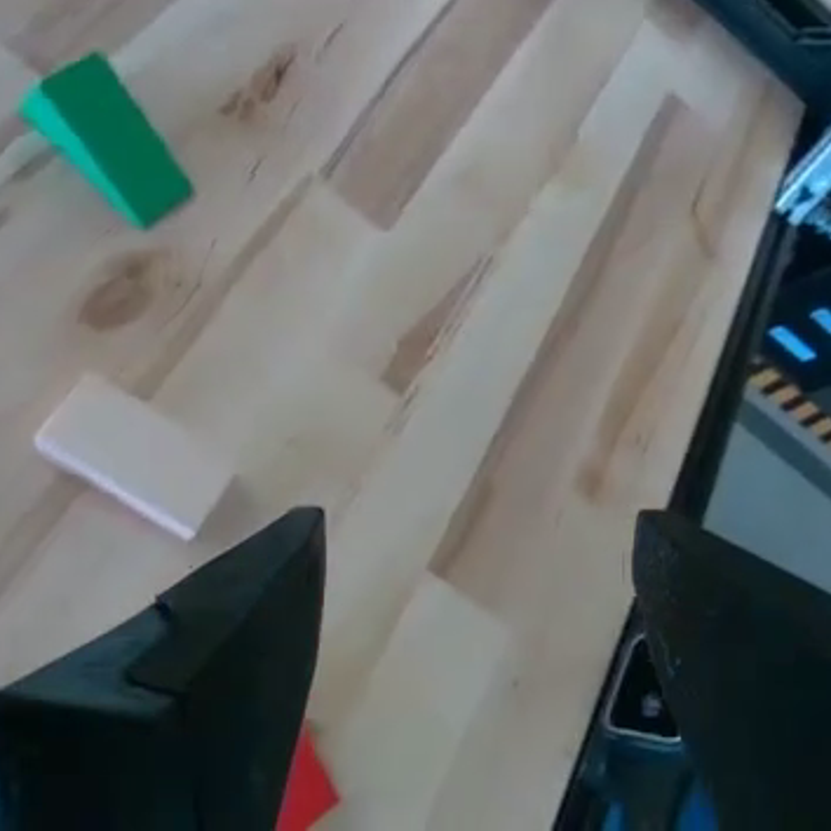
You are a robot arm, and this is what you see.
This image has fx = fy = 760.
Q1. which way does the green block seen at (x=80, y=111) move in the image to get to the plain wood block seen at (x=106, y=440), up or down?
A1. Down.

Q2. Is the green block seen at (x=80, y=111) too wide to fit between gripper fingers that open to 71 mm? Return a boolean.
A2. False

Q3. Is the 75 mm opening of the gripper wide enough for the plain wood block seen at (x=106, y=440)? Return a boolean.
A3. True

